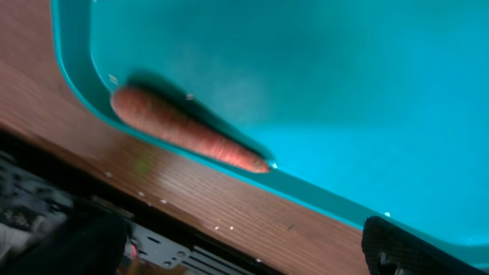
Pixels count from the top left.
To keep the part of the teal tray located at (340,82) in the shot while discarding one half, left or right, which half goes? Return JSON.
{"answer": "left"}
Swiping the carrot away from the gripper: left or right, from the camera's view? Return JSON.
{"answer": "left"}
If this photo were printed mirror-reversed across a two-page spread, which page would the carrot be on, left or right? Return JSON.
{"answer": "right"}
Would a person facing the camera need to reach to their right to get the teal tray located at (340,82)? Return JSON.
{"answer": "no"}
